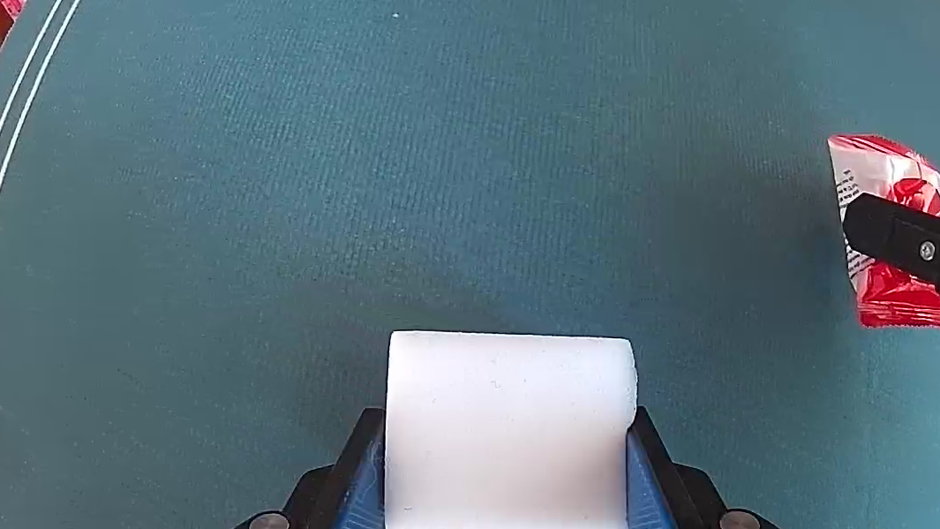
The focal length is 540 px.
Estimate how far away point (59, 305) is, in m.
0.140
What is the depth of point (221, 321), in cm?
14.9
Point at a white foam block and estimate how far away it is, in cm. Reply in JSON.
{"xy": [507, 433], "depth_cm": 10.5}
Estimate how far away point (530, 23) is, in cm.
19.2
